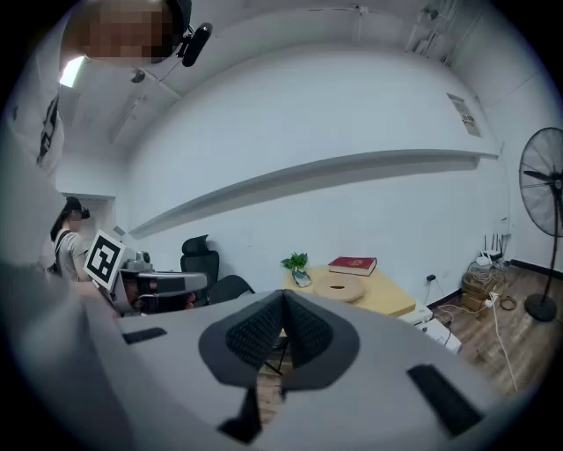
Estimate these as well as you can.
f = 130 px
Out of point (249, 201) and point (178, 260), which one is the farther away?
point (178, 260)

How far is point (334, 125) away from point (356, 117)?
19.7 centimeters

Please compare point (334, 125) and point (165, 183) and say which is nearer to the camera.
point (334, 125)

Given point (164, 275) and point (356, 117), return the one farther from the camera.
point (356, 117)

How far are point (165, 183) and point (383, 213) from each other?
212.2 centimeters

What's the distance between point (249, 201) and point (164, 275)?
101.6 centimeters

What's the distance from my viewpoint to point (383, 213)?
89.4 centimeters

